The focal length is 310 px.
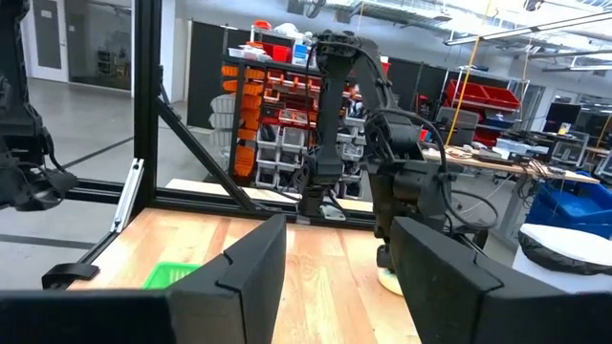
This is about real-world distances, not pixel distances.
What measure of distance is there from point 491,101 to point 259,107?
12.495 feet

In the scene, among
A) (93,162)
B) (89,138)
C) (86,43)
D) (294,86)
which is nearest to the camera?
(294,86)

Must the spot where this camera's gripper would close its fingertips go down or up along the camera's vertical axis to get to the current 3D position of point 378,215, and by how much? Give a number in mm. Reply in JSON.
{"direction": "down", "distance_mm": 49}

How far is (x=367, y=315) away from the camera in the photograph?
1.504 ft

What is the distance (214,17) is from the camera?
15.926ft

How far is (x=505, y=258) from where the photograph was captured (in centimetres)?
247.3

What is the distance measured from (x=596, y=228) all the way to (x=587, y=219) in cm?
13.2

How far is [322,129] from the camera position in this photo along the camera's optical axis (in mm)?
649

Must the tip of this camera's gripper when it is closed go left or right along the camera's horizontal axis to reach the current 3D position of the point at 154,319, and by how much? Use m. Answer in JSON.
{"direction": "left", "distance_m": 0.028}

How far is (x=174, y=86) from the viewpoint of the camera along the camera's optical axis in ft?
16.64

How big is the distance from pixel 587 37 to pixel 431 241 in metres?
6.40

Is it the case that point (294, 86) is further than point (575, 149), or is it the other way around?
point (575, 149)

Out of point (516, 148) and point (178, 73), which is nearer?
point (516, 148)

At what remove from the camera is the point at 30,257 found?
1.66 metres

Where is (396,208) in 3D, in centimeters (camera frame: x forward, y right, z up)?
(48.0, 13.7, -5.4)

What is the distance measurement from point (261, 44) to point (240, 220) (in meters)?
2.32

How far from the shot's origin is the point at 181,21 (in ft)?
15.94

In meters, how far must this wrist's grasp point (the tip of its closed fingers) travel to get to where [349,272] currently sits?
0.48

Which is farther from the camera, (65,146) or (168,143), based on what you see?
(168,143)

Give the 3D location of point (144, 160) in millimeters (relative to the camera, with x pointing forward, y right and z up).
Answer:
(624, -329, 28)

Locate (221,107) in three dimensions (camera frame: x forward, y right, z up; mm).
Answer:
(2660, -740, 572)

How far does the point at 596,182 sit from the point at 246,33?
13.938 ft

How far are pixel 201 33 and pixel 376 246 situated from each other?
4511mm

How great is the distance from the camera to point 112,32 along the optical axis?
4.94 meters

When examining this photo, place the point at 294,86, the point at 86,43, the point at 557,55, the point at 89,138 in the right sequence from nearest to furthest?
the point at 294,86 < the point at 89,138 < the point at 557,55 < the point at 86,43

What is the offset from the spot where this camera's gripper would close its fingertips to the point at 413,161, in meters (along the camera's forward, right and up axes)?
(0.336, 0.142, 0.037)

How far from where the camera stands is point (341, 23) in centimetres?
492.4
